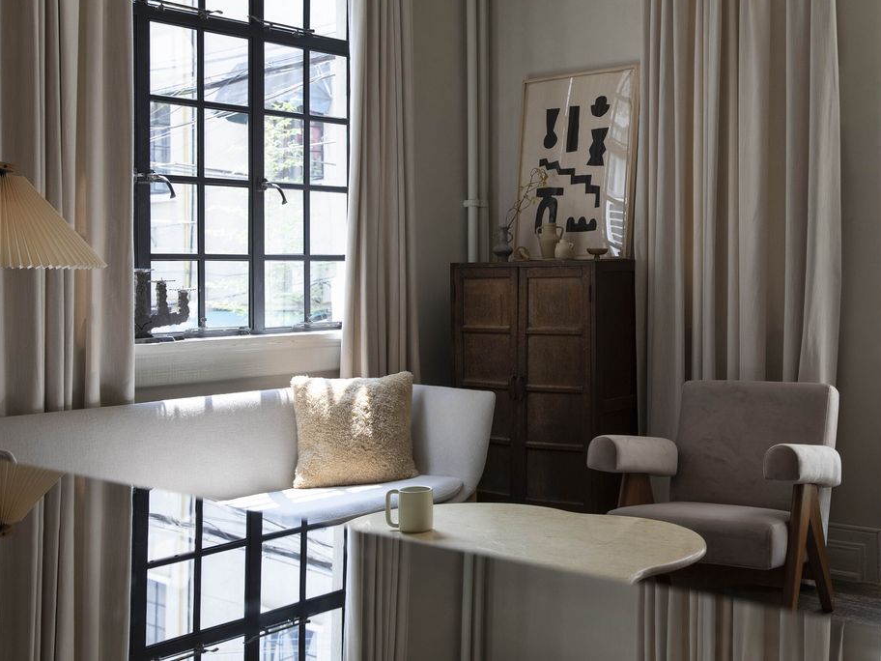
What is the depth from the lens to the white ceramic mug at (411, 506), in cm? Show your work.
Opposite edges: (384, 509), (433, 509)
True span parallel to the image plane ≈ 14.0 cm
Span in the image = 433 − 384 = 49 px
Focal length ≈ 980 px
Distance = focal length × true span ÷ span in the image = 980 × 14.0 ÷ 49 = 280.0 cm
